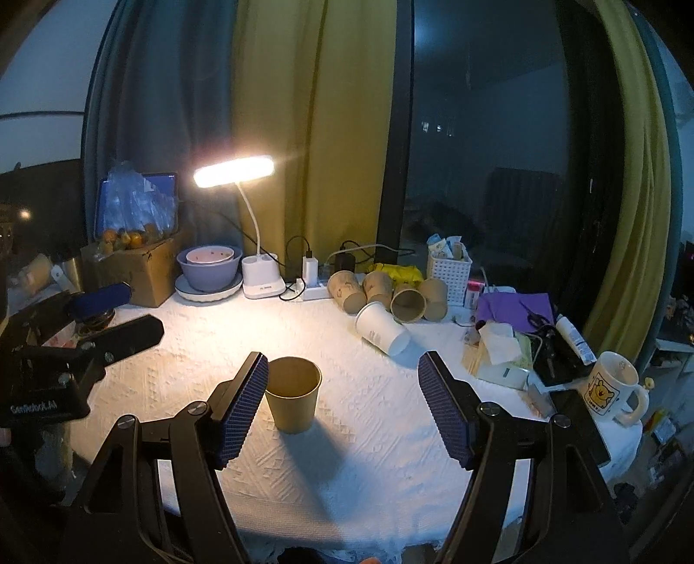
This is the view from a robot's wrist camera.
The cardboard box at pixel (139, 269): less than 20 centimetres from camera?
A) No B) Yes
A)
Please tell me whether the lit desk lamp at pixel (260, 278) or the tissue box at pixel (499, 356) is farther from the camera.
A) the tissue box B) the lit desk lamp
B)
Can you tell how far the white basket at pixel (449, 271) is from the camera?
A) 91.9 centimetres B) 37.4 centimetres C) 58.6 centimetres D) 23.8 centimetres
C)
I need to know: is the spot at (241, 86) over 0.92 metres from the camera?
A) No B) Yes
A)
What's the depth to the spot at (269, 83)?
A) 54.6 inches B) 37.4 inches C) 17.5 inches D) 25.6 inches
C)
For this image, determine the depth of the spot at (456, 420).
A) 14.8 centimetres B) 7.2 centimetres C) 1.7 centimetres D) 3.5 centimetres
B)
